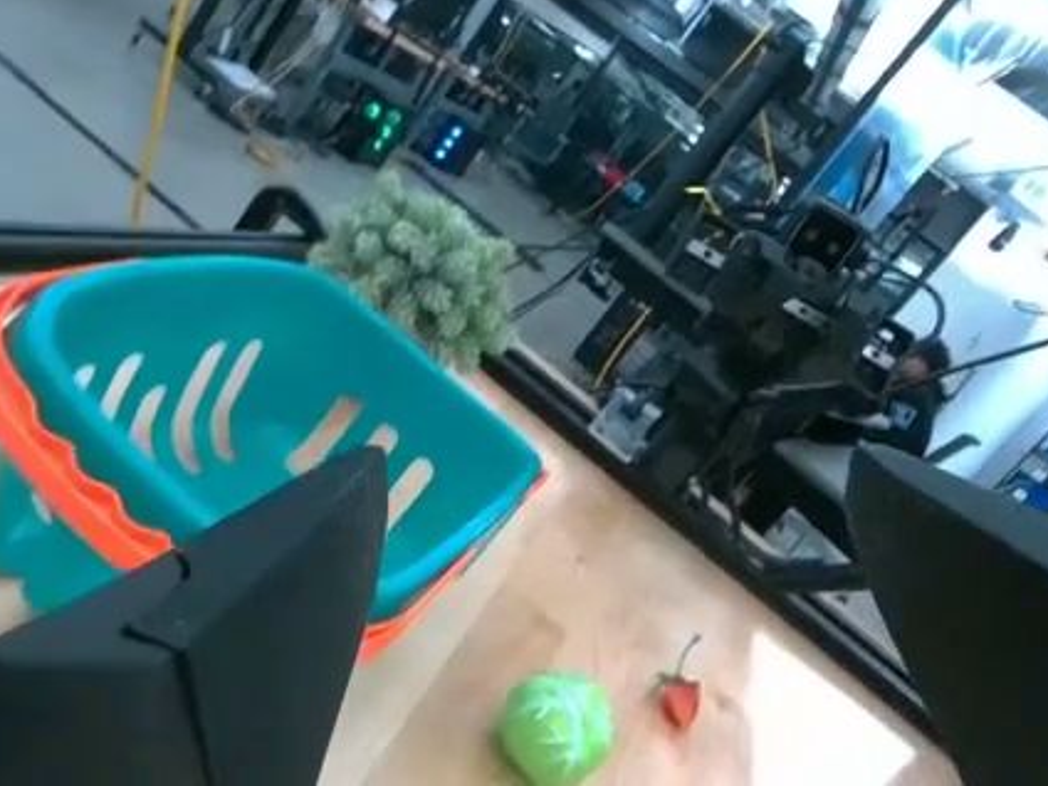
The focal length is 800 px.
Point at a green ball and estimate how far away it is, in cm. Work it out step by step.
Pixel: (554, 727)
Edge pixels: (500, 729), (611, 729)
Size in pixels = 611 - 500 = 111 px
True size ≈ 4.9 cm
Distance from the camera = focal length · true size / size in pixels = 800 · 4.9 / 111 = 35.3 cm
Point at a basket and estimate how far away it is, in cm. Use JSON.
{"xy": [176, 376], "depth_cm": 35.8}
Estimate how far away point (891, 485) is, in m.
0.095
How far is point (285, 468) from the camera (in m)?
0.430
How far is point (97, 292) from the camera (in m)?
0.277
